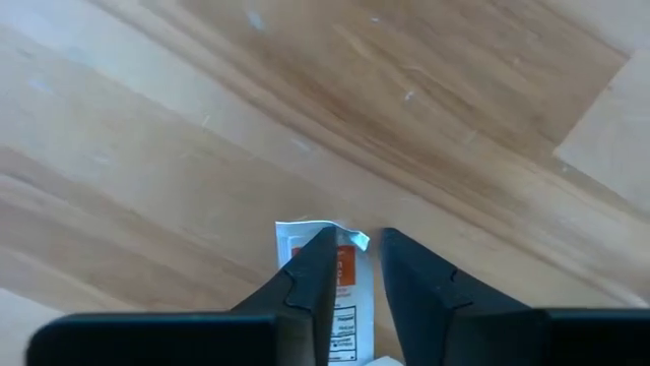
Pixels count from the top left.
- The packet at (344, 304) vs the point at (451, 39): is the first one nearer the camera? Return a boolean.
= False
- Tell me the distance from the camera to the point at (439, 352). Report lengths in cm. Just the number.
= 6.2
- Length of the straight line joining the point at (608, 89) and the packet at (344, 304) (cm)? Just the number.
= 9.3
- What is the depth value of the point at (446, 190) (cm)? Just the number.
= 9.2
- Tell me how far into the scene the point at (430, 117) sits, measured from the camera. Report lengths in cm. Just the number.
= 8.5
- Please tell me the depth of the point at (356, 164) as seen from the camera. Report lengths in cm. Just the number.
= 9.0
